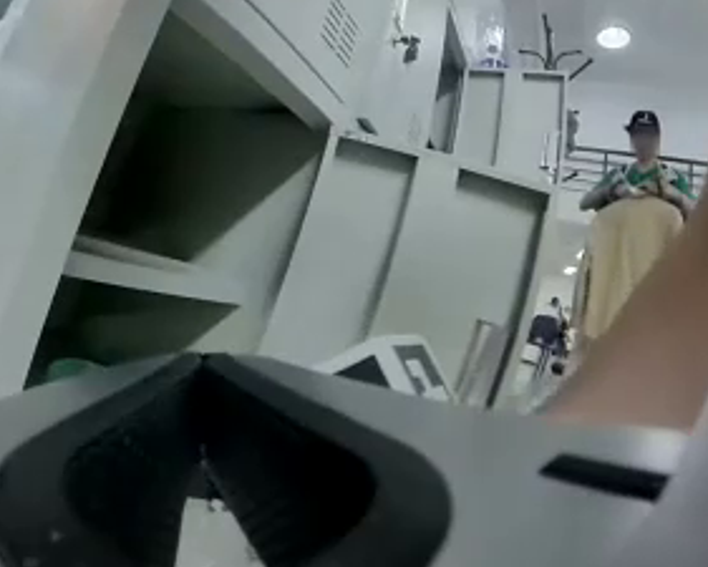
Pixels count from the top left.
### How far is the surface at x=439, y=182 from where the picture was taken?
41.1 centimeters

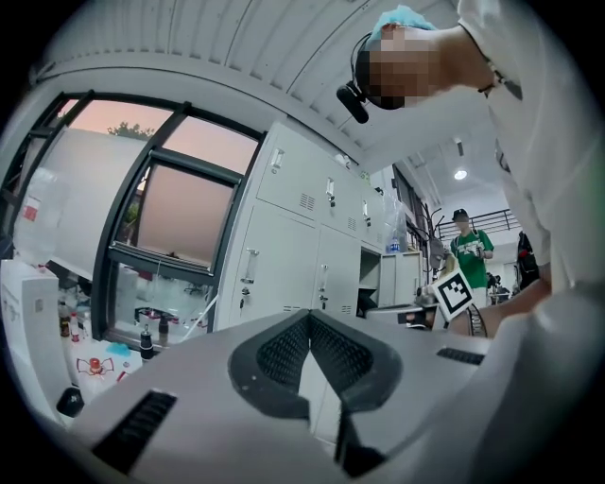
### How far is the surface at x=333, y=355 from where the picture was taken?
7.4 centimeters

